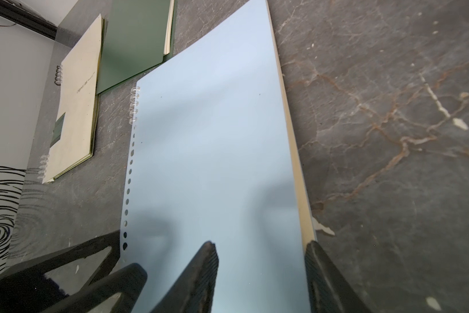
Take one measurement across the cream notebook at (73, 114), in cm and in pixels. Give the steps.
Actual span ~ 27.1 cm
Edges: (64, 172), (89, 26)
Apparent span = sqrt((89 - 64)**2 + (172 - 26)**2) = 148 px
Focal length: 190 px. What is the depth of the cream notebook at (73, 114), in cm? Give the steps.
Distance = focal length * actual span / apparent span = 190 * 27.1 / 148 = 34.8 cm
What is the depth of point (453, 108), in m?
0.094
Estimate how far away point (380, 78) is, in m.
0.113
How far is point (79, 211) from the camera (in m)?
0.282
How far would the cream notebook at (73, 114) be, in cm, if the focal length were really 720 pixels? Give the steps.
Distance = focal length * actual span / apparent span = 720 * 27.1 / 148 = 131.8 cm
